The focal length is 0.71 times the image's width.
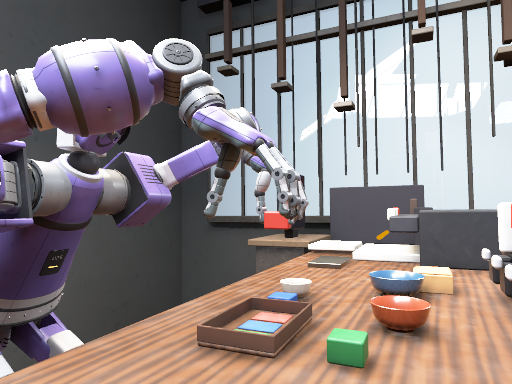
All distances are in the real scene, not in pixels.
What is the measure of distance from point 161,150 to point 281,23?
1.510m

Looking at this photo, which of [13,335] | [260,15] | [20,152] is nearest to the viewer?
[20,152]

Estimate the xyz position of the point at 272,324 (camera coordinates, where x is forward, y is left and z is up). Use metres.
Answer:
(0.642, -0.029, -0.231)

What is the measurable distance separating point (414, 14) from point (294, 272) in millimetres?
2394

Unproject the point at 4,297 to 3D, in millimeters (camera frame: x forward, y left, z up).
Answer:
(851, 581, -244)

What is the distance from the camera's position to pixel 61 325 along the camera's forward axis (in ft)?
3.458

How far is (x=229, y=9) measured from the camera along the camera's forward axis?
127.01 inches

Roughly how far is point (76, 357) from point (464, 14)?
10.202 ft

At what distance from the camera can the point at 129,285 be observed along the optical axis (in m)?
2.964

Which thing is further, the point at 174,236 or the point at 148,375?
the point at 174,236

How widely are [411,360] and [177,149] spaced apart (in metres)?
3.308

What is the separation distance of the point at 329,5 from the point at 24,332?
3029 mm

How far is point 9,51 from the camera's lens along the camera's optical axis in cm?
214.2

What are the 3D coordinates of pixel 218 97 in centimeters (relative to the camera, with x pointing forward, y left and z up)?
(48.7, 5.0, 12.5)

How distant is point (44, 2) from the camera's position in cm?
235.3

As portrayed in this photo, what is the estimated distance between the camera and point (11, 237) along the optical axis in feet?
2.703

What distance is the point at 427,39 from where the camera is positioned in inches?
102.98

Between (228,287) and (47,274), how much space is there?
44.8 centimetres

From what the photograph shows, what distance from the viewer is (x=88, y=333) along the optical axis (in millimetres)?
2590

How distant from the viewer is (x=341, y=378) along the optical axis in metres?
0.460

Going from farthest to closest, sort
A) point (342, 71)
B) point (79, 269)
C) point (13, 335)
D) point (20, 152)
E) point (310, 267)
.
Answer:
point (342, 71)
point (79, 269)
point (310, 267)
point (13, 335)
point (20, 152)

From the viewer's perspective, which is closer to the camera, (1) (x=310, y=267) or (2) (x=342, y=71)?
(1) (x=310, y=267)

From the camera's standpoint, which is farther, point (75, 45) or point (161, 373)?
point (161, 373)
